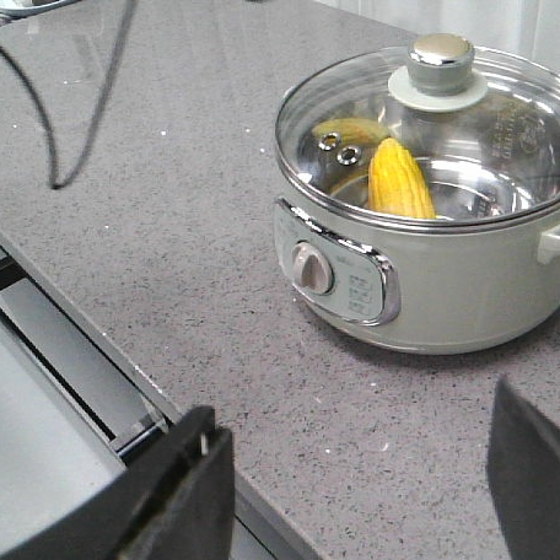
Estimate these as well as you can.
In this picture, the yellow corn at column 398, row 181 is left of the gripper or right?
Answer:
My answer: right.
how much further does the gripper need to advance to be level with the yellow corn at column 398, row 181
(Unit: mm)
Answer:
It's 370mm.
